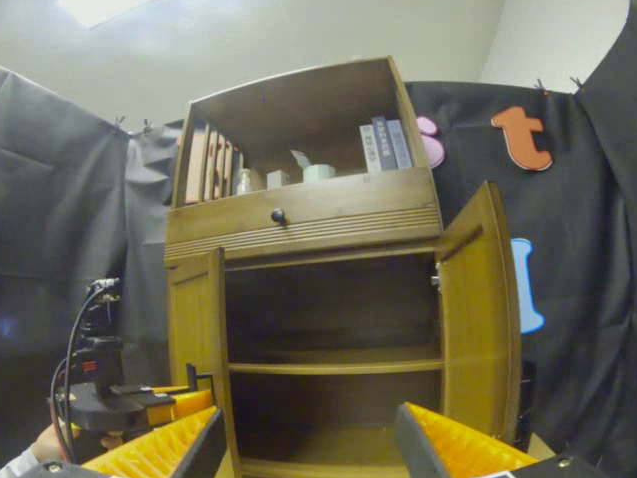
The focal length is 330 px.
Operator: Is the shoe cabinet at 306,211 nearer the camera than the surface at 516,253, or is it the reverse? Use a full sentence.
Robot: Weighing the shoe cabinet at 306,211 against the surface at 516,253 for camera distance, the nearer is the shoe cabinet at 306,211.
Operator: I want to know how far the surface at 481,340 is from the surface at 516,253. Roughly is fine. Use a full sentence.
Robot: Taking depth into account, the surface at 481,340 and the surface at 516,253 are 72 centimeters apart.
Operator: From the camera's point of view, is the surface at 474,249 or the surface at 538,83 farther away? Use a full sentence.
Robot: Given the surface at 538,83 and the surface at 474,249, the farther one from the lens is the surface at 538,83.
